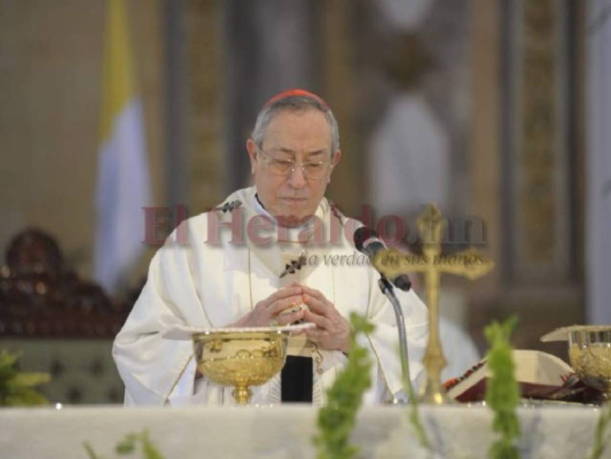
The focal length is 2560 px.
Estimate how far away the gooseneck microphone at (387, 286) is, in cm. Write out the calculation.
Edge pixels: (364, 225), (410, 400)
Physical size across the line of sight ≈ 39.0 cm
Apparent size = √((410 - 364)² + (400 - 225)²) = 181 px
Depth = focal length · physical size / apparent size = 2560 · 39.0 / 181 = 551.6 cm
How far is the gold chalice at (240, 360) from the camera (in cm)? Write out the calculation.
Edge pixels: (194, 355), (285, 355)
Physical size across the line of sight ≈ 20.6 cm
Apparent size = 285 - 194 = 91 px
Depth = focal length · physical size / apparent size = 2560 · 20.6 / 91 = 579.5 cm
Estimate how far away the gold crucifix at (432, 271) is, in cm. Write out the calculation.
Edge pixels: (386, 248), (443, 402)
Physical size across the line of sight ≈ 31.5 cm
Apparent size = √((443 - 386)² + (402 - 248)²) = 164 px
Depth = focal length · physical size / apparent size = 2560 · 31.5 / 164 = 491.7 cm
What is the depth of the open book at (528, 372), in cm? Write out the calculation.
Edge pixels: (448, 381), (573, 372)
Physical size across the line of sight ≈ 32.3 cm
Apparent size = √((573 - 448)² + (381 - 372)²) = 125 px
Depth = focal length · physical size / apparent size = 2560 · 32.3 / 125 = 661.5 cm
